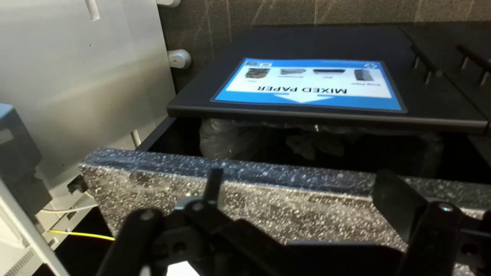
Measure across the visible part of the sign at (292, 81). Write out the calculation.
Actual size ~ 29.0 cm
Endpoints: (229, 78), (394, 86)
Apparent size = sqrt((394 - 229)**2 + (86 - 78)**2) = 165 px
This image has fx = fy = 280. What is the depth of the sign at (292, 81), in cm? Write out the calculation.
Depth = focal length * actual size / apparent size = 280 * 29.0 / 165 = 49.2 cm
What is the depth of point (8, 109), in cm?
44.2
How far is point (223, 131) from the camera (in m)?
0.493
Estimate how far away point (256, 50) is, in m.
0.699
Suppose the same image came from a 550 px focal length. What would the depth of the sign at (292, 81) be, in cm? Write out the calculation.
Depth = focal length * actual size / apparent size = 550 * 29.0 / 165 = 96.7 cm
